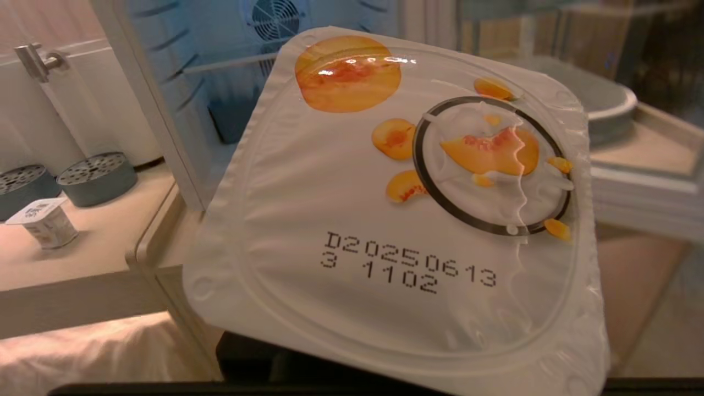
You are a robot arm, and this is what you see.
Depth to the surface at (92, 50), please. In cm, please. Digits only.
65.3

For my depth test, please say which of the surface at (603, 88) and the surface at (160, 90) is the farther object.
surface at (603, 88)

From the camera's viewpoint, is the surface at (107, 334) closer in than the surface at (45, 26)? Reply YES or NO.
NO.

The surface at (160, 223) is how far from the camera? In cm, please. Digits only.
52.8

